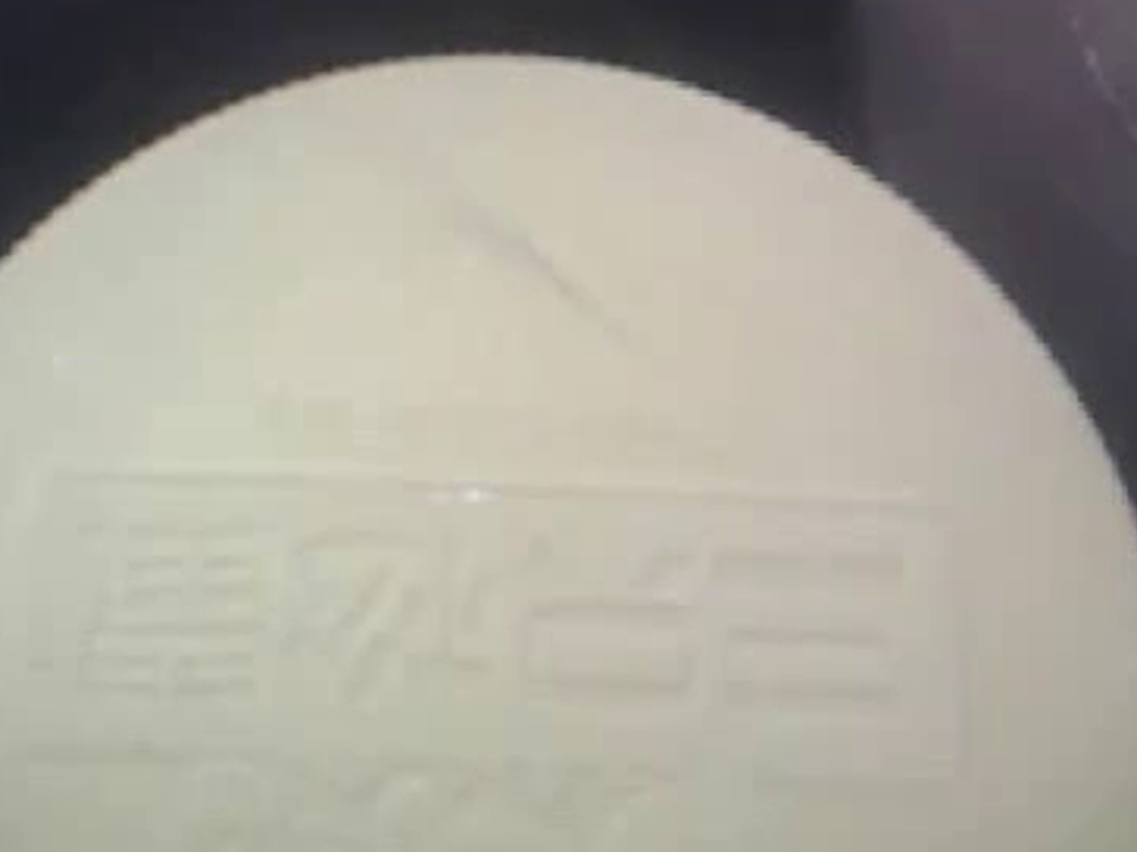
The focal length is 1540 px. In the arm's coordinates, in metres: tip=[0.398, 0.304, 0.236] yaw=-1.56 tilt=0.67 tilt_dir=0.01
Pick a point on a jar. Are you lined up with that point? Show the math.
Jar: pixel (488, 588)
Spot straight below the gripper: (491, 646)
Offset right in the picture ≈ -0.001 m
Offset up in the picture ≈ 0.001 m
Picture right, in the arm's axes = (cos(yaw), sin(yaw)) = (cos(-1.56), sin(-1.56)) = (0.011, -1.000)
Picture up, in the arm's axes = (-sin(yaw), cos(yaw)) = (1.000, 0.011)
Move = offset right × picture right + offset up × picture up = -0.001 × (0.011, -1.000) + 0.001 × (1.000, 0.011) = (0.001, 0.001) m
Goal = tip + move = (0.398, 0.304) + (0.001, 0.001) = (0.399, 0.305) m
Length of the move = √(0.001² + 0.001²) = 0.001 m
Lined up (within 0.02 m)? 0.001 < 0.02, so yes
